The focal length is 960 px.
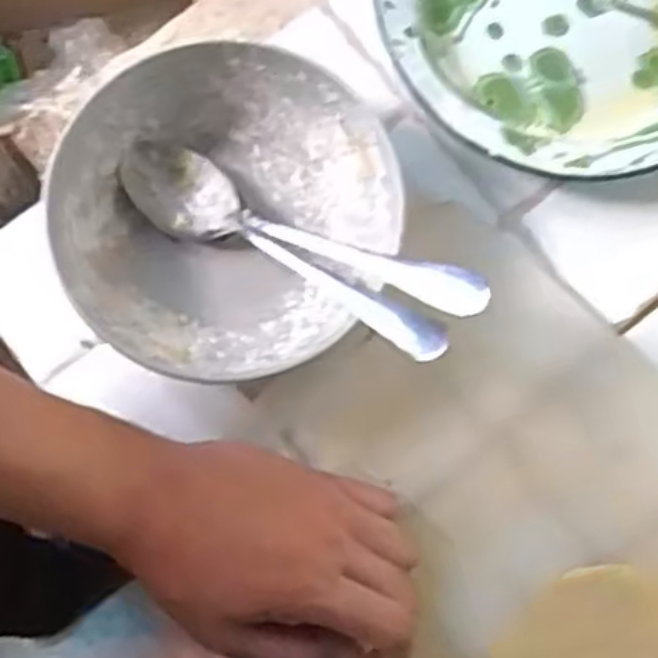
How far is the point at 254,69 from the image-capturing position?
47.7 cm

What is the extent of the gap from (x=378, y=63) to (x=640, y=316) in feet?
0.667

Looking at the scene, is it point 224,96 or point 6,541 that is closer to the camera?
point 224,96

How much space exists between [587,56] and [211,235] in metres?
0.233

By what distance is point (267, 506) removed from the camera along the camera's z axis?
0.431 meters

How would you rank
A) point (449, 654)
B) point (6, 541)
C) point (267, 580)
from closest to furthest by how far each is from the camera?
point (267, 580), point (449, 654), point (6, 541)

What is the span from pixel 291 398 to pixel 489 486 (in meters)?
0.110

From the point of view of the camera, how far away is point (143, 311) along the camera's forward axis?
19.28 inches

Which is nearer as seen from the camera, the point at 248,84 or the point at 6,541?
the point at 248,84

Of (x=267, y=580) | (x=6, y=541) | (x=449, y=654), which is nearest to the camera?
(x=267, y=580)

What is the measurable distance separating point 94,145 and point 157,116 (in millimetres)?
37

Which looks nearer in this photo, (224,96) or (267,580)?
(267,580)

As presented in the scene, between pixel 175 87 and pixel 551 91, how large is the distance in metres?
0.206

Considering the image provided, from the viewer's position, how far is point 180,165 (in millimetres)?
497

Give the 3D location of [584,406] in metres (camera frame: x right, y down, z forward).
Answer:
(0.131, 0.040, 0.494)

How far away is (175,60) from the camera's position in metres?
0.469

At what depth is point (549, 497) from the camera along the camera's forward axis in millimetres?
487

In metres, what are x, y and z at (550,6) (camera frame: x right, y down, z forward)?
(0.125, -0.182, 0.529)

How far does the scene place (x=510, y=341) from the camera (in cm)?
50.1

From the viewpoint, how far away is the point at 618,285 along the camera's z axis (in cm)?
51.0

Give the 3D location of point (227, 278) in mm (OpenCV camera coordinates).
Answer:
(-53, -27, 501)

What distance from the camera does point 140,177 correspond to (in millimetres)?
495
